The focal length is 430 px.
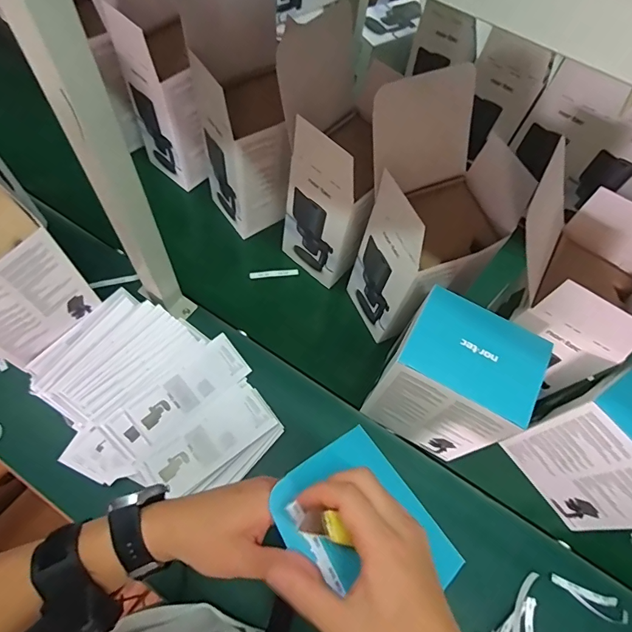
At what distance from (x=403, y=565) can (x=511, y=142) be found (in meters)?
0.736

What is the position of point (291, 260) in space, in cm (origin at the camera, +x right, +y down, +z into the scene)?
(-4.6, -10.2, 79.2)

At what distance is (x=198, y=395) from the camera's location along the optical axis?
25.33 inches

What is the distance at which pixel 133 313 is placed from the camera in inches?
26.03

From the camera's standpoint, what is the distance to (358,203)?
0.574 meters

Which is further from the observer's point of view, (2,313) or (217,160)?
(217,160)

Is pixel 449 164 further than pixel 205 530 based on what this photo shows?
Yes

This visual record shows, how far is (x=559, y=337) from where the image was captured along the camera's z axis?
53.1 centimetres

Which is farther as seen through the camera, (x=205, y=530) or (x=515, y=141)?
(x=515, y=141)

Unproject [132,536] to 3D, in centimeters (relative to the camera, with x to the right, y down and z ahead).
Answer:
(-13.7, 16.5, 32.1)

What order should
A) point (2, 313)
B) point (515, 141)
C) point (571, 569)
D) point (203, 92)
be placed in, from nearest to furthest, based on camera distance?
point (2, 313)
point (571, 569)
point (203, 92)
point (515, 141)

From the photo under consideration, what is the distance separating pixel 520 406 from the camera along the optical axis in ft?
1.518

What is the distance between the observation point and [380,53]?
853mm

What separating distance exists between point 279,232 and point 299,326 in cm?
17.6

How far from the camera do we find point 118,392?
2.012ft

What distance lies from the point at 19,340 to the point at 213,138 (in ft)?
1.315

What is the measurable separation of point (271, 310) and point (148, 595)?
46.1cm

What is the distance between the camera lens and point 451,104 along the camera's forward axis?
53.7cm

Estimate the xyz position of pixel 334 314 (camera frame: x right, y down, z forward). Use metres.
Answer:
(0.033, -0.003, 0.804)

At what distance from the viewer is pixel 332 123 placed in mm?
620

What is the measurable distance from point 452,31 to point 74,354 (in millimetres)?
814

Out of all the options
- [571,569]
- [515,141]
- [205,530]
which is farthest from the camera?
[515,141]

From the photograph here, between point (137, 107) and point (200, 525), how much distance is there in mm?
708
